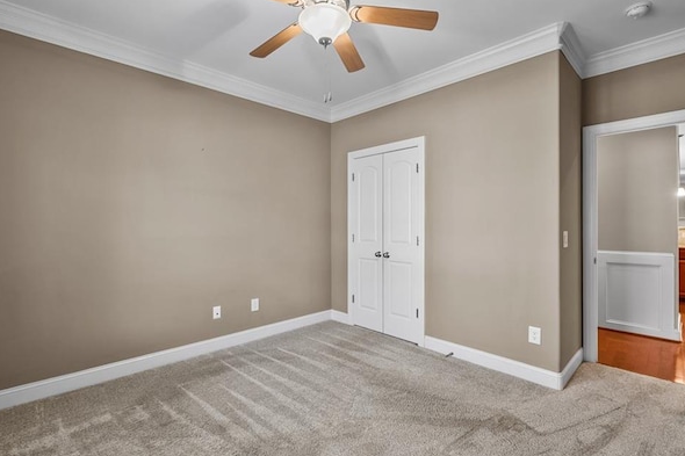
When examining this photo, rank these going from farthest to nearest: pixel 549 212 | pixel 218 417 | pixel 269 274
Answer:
1. pixel 269 274
2. pixel 549 212
3. pixel 218 417

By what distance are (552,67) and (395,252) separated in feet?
6.96

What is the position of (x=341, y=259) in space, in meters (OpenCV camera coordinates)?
(-0.01, 0.39, 4.40)

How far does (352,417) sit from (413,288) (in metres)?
1.63

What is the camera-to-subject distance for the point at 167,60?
3042 mm

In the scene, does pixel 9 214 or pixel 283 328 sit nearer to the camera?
pixel 9 214

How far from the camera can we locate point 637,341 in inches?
149

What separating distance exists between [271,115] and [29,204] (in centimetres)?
227

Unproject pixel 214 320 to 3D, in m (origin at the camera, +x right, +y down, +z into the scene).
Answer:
(-1.24, 0.90, 3.39)

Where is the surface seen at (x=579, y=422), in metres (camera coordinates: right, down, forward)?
(1.47, 1.21, 2.19)

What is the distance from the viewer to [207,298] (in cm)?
333

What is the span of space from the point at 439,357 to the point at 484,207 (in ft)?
4.67

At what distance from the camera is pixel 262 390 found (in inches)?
103

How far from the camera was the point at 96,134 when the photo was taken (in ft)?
8.86

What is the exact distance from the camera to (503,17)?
249 centimetres

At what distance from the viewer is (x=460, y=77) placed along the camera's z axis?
321cm

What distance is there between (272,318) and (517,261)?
2518mm

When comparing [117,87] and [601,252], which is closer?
[117,87]

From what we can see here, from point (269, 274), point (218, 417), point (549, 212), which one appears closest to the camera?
point (218, 417)

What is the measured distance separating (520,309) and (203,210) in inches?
115

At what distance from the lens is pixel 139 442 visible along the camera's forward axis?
1991 mm

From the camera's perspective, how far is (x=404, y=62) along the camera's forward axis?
3.16 meters

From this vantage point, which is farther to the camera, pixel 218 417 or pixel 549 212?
pixel 549 212
